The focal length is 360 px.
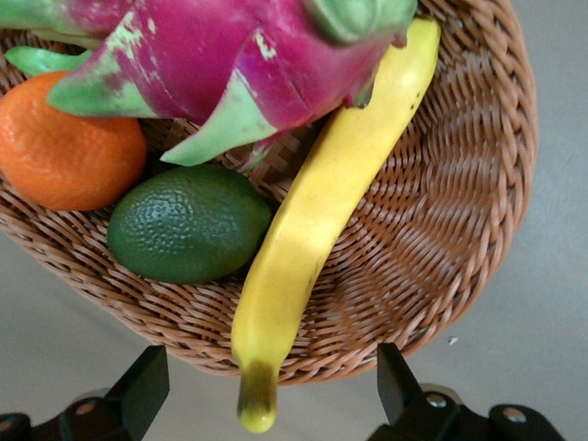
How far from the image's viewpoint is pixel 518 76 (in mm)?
149

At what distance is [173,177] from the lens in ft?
0.59

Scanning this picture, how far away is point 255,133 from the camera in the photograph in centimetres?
13.1

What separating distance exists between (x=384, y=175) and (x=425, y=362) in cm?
14.0

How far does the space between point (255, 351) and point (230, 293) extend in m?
0.06

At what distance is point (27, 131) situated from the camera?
155mm

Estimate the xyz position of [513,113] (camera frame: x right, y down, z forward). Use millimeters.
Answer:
(93, -46, 151)

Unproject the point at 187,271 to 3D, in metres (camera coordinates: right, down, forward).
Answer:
(-0.056, 0.025, 0.183)

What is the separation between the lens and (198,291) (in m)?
0.22

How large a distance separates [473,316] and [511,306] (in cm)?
2.5

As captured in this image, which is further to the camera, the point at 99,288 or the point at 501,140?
the point at 99,288

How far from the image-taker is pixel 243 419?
0.466 feet

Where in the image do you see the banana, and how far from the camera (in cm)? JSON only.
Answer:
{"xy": [317, 220], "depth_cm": 18.1}

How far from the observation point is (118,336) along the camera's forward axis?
27.5 cm

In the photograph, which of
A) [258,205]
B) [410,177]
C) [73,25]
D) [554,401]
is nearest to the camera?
[73,25]

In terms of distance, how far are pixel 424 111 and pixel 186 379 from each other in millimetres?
257

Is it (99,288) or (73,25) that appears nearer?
(73,25)

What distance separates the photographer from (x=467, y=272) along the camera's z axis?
0.17m
